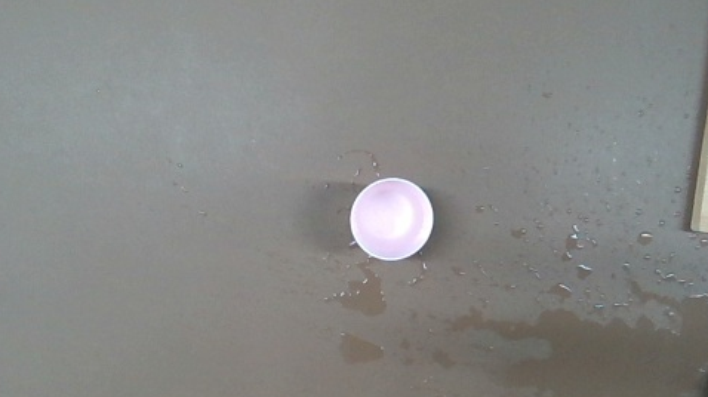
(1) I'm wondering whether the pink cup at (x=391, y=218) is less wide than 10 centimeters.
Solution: Yes
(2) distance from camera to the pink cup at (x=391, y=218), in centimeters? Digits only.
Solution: 56.3
